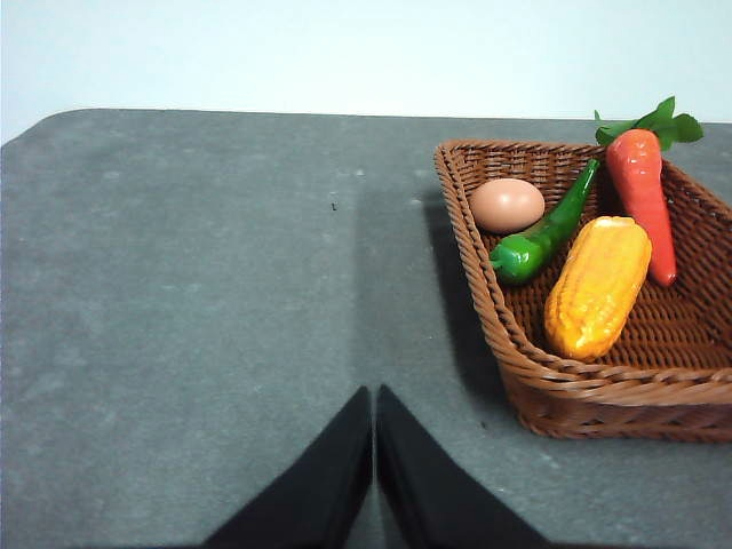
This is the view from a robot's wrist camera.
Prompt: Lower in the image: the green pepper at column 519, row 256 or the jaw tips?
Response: The jaw tips.

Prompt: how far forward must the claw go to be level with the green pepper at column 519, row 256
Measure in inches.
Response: 8.3 in.

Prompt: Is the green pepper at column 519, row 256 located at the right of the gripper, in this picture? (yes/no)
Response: Yes.

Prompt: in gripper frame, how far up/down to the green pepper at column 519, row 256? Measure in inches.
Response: 1.4 in down.

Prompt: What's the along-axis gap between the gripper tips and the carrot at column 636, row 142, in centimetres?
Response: 31.9 cm.

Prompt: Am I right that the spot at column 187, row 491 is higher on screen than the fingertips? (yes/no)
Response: No.

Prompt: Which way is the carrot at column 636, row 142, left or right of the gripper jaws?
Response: Right.

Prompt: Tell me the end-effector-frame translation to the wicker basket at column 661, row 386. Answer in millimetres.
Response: 115 mm to the right, 45 mm down, 77 mm forward.

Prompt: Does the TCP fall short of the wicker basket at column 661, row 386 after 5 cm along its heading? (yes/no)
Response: Yes.

